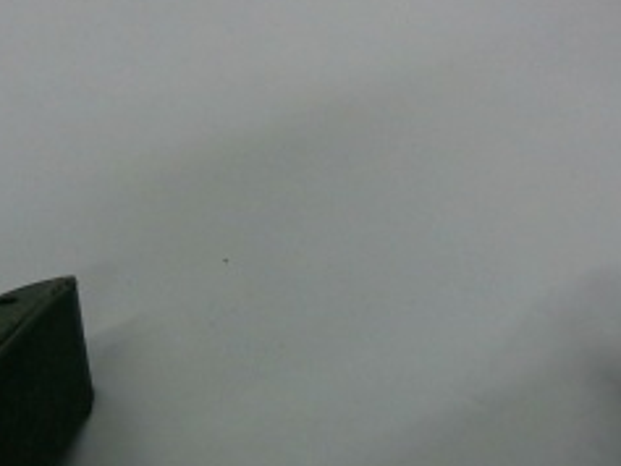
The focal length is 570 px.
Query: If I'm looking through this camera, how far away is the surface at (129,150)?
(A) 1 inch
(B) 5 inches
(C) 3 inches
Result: (B) 5 inches
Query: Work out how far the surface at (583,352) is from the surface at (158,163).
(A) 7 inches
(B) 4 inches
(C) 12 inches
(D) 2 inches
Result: (B) 4 inches
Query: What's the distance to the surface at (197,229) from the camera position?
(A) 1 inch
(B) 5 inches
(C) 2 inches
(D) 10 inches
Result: (B) 5 inches
